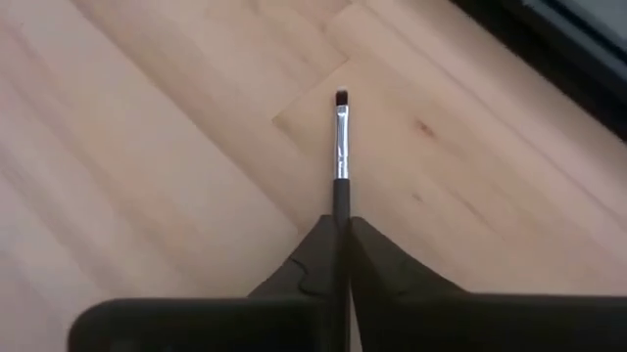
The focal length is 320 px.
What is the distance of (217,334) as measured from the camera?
0.117 feet

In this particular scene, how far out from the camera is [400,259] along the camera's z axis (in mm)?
72

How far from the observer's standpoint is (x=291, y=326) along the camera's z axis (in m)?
0.04

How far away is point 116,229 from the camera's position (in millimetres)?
81

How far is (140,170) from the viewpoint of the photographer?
8.5 centimetres

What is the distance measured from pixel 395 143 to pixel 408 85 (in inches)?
0.80

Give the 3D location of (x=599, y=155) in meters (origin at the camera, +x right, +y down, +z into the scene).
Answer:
(0.095, -0.007, 0.104)

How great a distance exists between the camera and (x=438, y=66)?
10.4 centimetres

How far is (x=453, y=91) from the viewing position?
0.10 meters

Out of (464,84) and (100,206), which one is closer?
(100,206)

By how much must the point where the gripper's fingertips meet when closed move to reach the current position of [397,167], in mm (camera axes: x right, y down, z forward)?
(15, -21, -15)

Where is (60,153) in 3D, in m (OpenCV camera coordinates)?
(-0.066, -0.006, 0.083)

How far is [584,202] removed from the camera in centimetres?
9.9

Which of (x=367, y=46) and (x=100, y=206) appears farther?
(x=367, y=46)

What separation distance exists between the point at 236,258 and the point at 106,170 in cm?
4.2

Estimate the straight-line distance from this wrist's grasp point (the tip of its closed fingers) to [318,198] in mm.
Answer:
25

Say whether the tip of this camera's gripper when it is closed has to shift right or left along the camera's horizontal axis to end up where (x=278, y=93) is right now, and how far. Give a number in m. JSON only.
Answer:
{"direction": "left", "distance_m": 0.020}

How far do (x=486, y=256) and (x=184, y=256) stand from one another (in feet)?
0.28

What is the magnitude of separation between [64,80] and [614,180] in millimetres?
171

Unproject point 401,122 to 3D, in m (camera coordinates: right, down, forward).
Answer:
(0.028, -0.017, 0.098)

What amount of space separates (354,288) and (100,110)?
0.275 ft

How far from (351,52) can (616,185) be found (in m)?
0.10

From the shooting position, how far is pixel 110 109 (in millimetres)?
88
